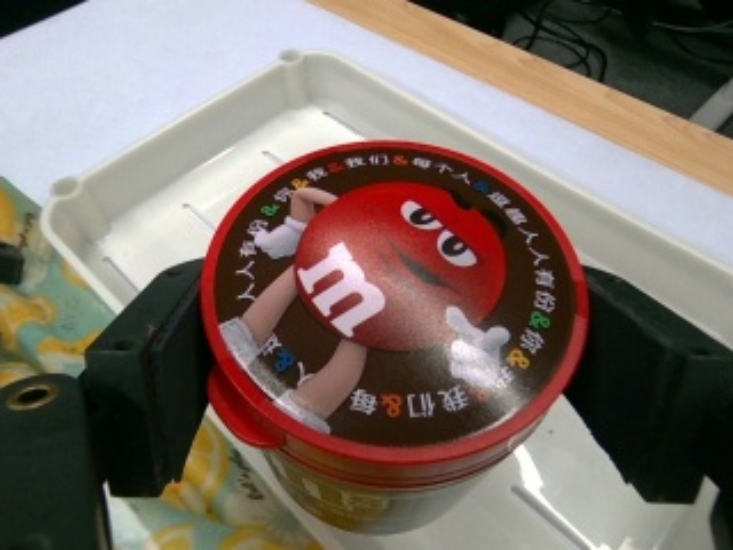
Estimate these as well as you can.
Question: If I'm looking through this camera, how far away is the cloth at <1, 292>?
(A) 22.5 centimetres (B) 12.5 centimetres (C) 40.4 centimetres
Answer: A

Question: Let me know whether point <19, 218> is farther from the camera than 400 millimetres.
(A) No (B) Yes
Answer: A

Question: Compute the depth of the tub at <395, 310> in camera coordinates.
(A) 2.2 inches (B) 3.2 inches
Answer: B

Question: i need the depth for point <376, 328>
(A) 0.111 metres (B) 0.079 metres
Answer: B

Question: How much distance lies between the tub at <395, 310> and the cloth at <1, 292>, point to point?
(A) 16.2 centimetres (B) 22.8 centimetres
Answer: B

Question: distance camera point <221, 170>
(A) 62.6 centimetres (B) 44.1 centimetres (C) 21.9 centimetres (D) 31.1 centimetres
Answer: D

